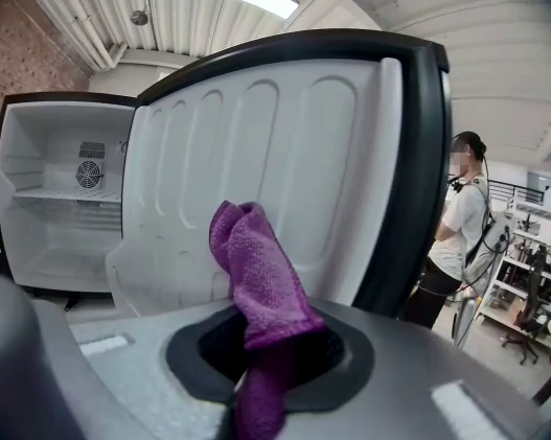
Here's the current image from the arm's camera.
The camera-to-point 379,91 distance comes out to 70 mm.
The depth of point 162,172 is 169 mm.
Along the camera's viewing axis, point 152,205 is 183 mm out.
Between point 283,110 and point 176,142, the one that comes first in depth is point 283,110.
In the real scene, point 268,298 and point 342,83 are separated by 145 mm, point to point.
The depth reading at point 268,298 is 79 mm.
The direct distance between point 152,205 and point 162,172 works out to 50 mm.
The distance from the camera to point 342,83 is 85 mm.
